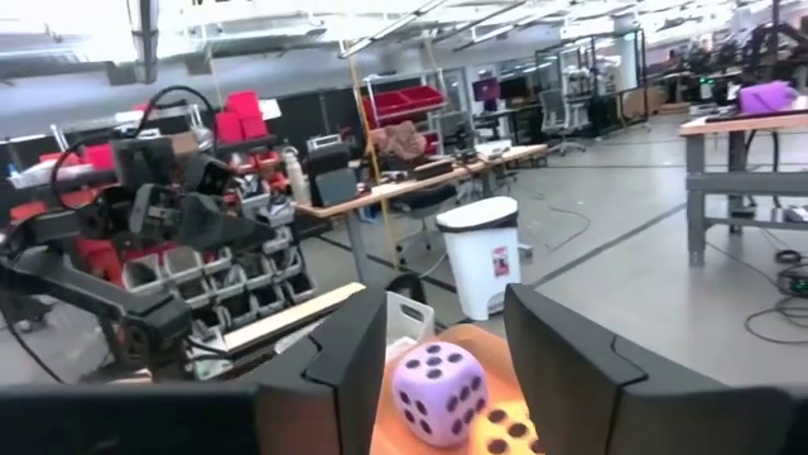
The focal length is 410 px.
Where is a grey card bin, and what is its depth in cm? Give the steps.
Position in the image: (142, 273)
Opposite edges: (122, 282), (162, 270)
Size in the image = sqrt((162 - 122)^2 + (282 - 270)^2) = 42 px
True size: about 19.4 cm
Depth = focal length * true size / size in the image = 410 * 19.4 / 42 = 189.4 cm
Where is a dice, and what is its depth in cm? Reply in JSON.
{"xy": [438, 374], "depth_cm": 43.4}
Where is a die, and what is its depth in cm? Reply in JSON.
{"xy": [503, 430], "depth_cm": 33.5}
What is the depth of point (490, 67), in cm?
508.1
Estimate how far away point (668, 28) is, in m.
4.866
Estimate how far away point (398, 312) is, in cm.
63.8
